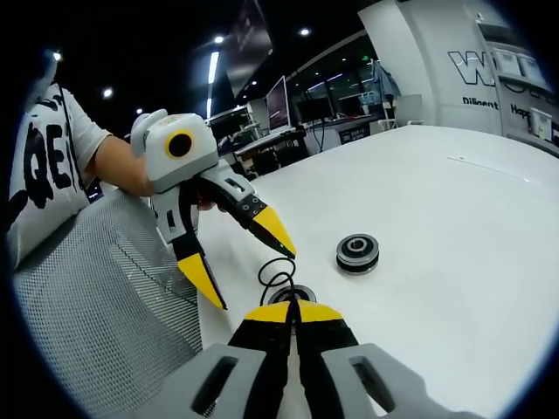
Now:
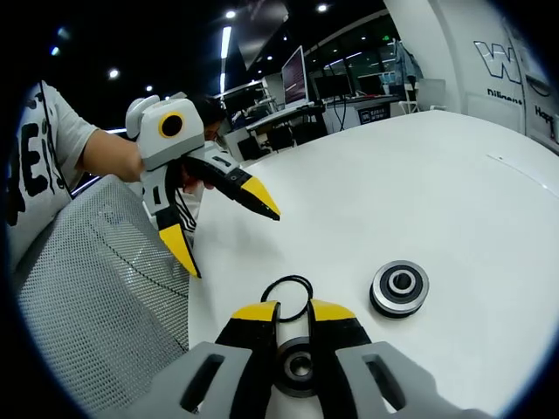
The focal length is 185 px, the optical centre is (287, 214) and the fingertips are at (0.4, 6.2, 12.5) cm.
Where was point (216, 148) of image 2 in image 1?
[229, 168]
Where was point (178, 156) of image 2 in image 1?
[190, 177]
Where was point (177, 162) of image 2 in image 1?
[190, 183]
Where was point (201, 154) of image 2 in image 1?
[215, 174]
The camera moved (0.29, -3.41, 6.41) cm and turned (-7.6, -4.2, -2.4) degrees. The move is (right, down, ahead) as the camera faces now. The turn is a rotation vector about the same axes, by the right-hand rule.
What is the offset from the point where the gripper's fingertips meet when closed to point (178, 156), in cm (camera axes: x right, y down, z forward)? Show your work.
Match in image 1: (190, 177)
Lens distortion: too large to triangulate
Depth ≈ 17.2 cm
Right of the camera ≈ -12.1 cm
Down from the camera ≈ -6.4 cm
Offset = (right, down, depth) − fingertips = (-12.1, -6.4, 17.2) − (0.4, 6.2, 12.5) = (-12.5, -12.6, 4.7) cm
Between the fingers? no
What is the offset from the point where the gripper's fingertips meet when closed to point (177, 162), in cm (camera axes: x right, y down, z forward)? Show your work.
Match in image 1: (190, 183)
Lens distortion: too large to triangulate
Depth ≈ 18.2 cm
Right of the camera ≈ -12.8 cm
Down from the camera ≈ -6.0 cm
Offset = (right, down, depth) − fingertips = (-12.8, -6.0, 18.2) − (0.4, 6.2, 12.5) = (-13.2, -12.2, 5.7) cm
Between the fingers? no
